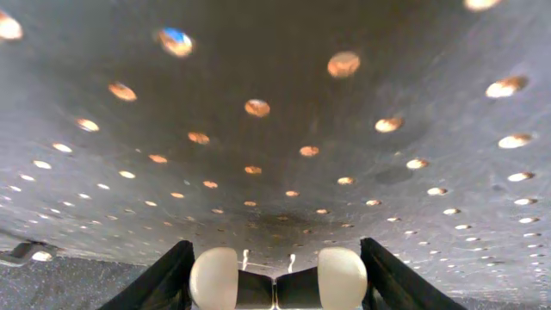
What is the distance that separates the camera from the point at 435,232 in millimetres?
99

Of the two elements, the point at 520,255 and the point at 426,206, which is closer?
the point at 426,206

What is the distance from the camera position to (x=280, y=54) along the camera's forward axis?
0.118 feet

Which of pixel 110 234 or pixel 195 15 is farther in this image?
pixel 110 234

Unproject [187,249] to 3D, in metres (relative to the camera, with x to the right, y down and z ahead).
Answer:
(-0.022, 0.026, 0.076)

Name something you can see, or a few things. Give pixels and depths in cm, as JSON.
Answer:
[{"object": "perforated board", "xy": [284, 129], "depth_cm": 5.1}]

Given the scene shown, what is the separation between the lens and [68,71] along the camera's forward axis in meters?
0.043

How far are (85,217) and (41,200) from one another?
2.1 cm

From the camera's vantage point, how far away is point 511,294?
221mm

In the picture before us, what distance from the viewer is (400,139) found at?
50 millimetres

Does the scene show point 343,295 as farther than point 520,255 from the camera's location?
No

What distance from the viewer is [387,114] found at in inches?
1.76

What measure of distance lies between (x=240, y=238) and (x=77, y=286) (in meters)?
0.213

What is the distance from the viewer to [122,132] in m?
0.057

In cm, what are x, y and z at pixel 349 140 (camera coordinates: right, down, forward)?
(1.5, -0.3, 5.2)

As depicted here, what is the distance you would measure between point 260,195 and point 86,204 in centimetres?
7.4

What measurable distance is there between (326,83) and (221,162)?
1.31 inches

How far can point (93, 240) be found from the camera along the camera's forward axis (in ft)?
0.573
